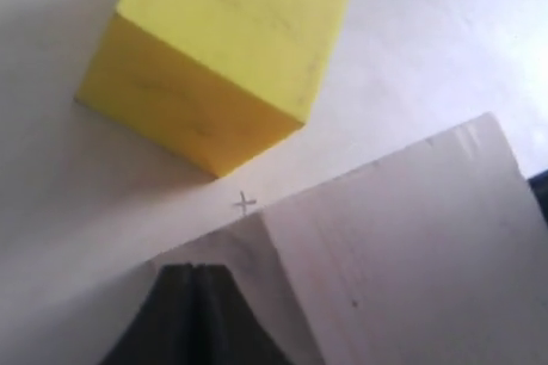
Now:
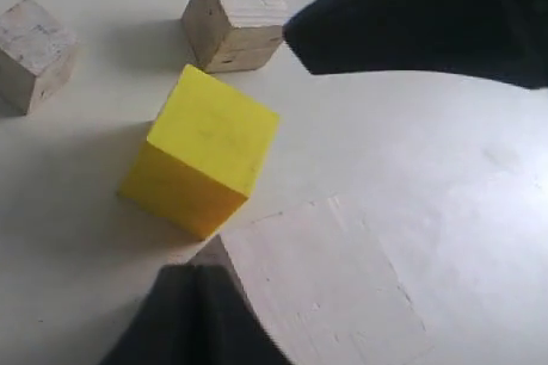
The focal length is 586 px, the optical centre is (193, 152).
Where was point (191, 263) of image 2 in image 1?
[200, 241]
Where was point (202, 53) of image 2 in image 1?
out of view
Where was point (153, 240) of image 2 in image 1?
[136, 177]
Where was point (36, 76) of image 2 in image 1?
out of view
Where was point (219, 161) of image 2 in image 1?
[255, 55]
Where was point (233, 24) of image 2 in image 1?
out of view
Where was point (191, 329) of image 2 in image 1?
on the gripper
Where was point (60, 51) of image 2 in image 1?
out of view
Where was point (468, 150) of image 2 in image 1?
out of view
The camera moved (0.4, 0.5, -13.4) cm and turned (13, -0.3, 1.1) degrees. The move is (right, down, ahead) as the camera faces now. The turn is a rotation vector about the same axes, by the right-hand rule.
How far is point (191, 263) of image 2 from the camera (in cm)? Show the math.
Match in image 1: (200, 241)
Lens distortion: small
With the camera's turn undone = (200, 241) rotated by (-13, 0.3, -1.1) degrees = (207, 384)
Shift in y = 384 - 263 = 121 px
Pixels from centre = 384 - 152 = 232 px
Depth = (focal length · move down - pixels from centre · move ahead) / shift = (586 · 0.5 - 232 · (-13.4)) / 121 = (293 - (-3108.8)) / 121 = 3401.8 / 121 = 28.1 cm
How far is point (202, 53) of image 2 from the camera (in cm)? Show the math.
Match in image 1: out of view, so can't triangulate
Estimated depth ≈ 40.0 cm
